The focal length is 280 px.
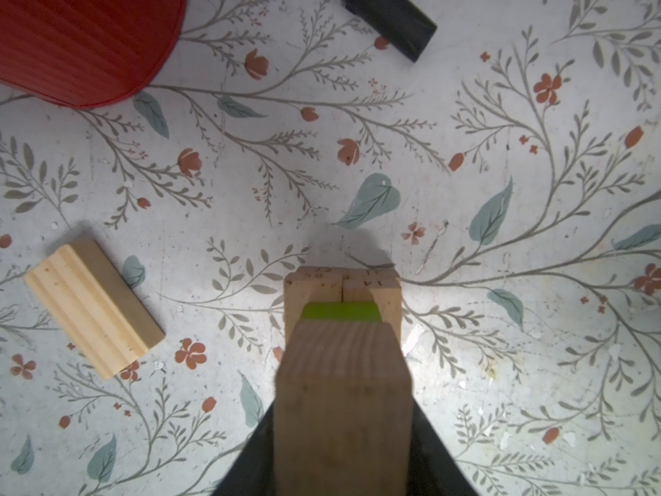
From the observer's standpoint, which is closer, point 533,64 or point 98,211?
point 533,64

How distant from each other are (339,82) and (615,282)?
0.169m

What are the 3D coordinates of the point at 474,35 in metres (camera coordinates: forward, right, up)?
(0.124, 0.066, 0.091)

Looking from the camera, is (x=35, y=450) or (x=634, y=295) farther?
(x=35, y=450)

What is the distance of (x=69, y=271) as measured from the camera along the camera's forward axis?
13.7 centimetres

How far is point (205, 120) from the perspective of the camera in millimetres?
136

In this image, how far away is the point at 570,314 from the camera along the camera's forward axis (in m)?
0.141

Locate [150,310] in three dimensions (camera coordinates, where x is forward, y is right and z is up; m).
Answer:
(0.153, -0.095, -0.031)

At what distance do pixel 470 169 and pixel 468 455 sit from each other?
149mm

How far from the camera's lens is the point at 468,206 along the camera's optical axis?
0.136m

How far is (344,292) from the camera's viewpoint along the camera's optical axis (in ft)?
0.378

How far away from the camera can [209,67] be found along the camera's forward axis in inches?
5.22

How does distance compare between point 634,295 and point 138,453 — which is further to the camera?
point 138,453

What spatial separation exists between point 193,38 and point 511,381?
227 mm

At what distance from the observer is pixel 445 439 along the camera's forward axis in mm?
155

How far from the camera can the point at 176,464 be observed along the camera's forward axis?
166 mm

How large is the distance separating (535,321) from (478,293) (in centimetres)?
3.4

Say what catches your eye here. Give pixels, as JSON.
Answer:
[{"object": "pale block", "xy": [342, 377]}]
